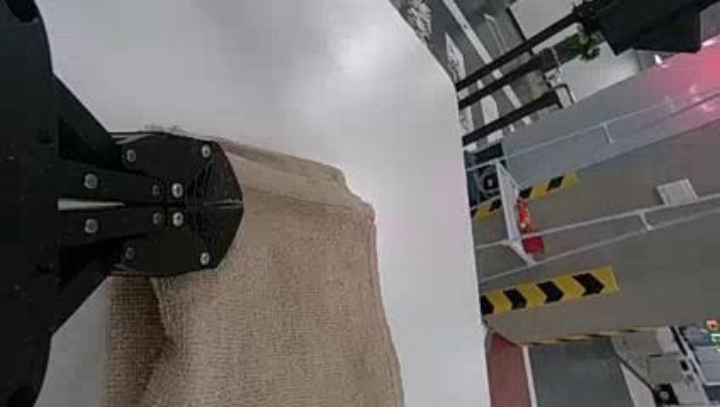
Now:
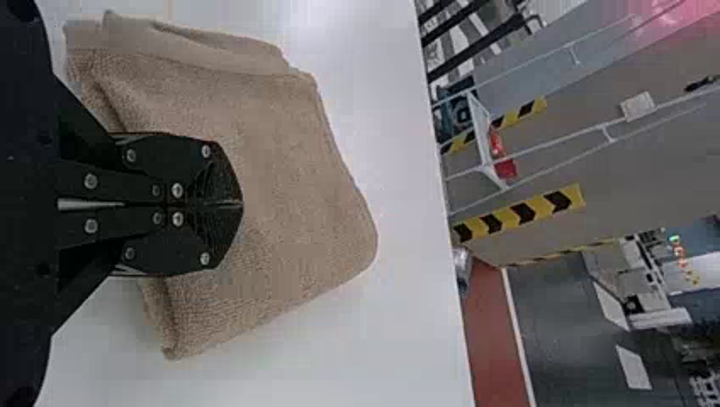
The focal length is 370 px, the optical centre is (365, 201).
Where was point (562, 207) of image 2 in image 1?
[594, 291]
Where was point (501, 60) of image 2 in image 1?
[532, 132]
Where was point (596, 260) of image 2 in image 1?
[624, 340]
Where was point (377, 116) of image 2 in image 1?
[417, 227]
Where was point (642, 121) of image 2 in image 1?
[682, 210]
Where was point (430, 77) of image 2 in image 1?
[463, 143]
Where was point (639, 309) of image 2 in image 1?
[673, 400]
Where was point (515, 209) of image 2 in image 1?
[541, 287]
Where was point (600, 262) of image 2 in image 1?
[628, 342]
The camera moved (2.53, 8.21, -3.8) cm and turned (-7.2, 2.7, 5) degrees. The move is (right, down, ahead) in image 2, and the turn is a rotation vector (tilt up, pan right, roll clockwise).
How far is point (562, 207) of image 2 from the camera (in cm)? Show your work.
In image 1: (594, 291)
Lens distortion: small
With the camera's turn undone = (594, 291) rotated by (7.2, -2.7, -5) degrees = (571, 223)
Disparity in y = 223 - 207 = 16 px
Pixels from centre = 223 - 201 = 22 px
Depth = (focal length * move down - pixels from centre * move ahead) / disparity = (370 * 8.21 - 22 * (-3.8)) / 16 = (3037.7 - (-83.6)) / 16 = 3121.3 / 16 = 195.1 cm
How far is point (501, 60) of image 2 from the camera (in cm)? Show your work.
In image 1: (532, 132)
Lens distortion: small
With the camera's turn undone = (532, 132) rotated by (7.2, -2.7, -5) degrees = (508, 70)
Disparity in y = 70 - 60 = 10 px
Pixels from centre = 70 - 201 = -131 px
Depth = (focal length * move down - pixels from centre * move ahead) / disparity = (370 * 8.21 - (-131) * (-3.8)) / 10 = (3037.7 - 497.8) / 10 = 2539.9 / 10 = 254.0 cm
